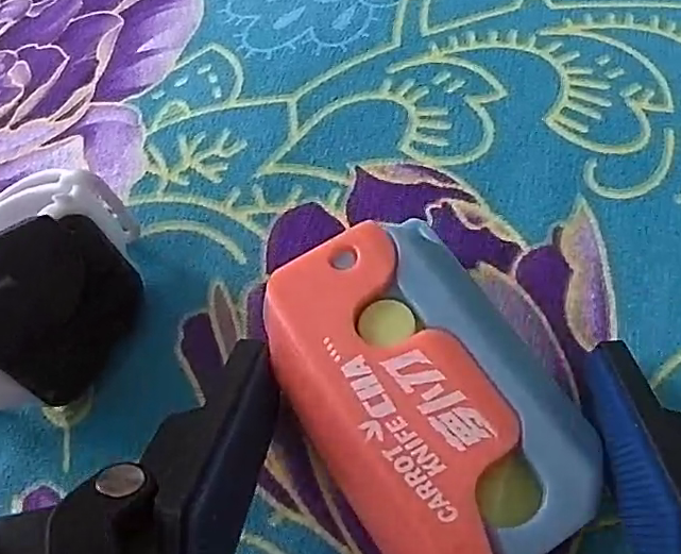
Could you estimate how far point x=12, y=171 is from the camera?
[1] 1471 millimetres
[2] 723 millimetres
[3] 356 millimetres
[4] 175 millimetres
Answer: [4] 175 millimetres
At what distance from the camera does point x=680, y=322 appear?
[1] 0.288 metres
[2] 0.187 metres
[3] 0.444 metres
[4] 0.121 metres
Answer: [4] 0.121 metres
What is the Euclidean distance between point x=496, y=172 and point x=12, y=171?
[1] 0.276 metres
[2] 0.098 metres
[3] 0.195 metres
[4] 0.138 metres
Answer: [4] 0.138 metres
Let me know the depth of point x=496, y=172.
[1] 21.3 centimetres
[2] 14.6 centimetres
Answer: [2] 14.6 centimetres
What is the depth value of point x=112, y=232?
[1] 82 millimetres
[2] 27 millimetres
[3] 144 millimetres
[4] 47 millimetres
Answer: [3] 144 millimetres
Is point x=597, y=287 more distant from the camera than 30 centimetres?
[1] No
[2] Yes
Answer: [1] No
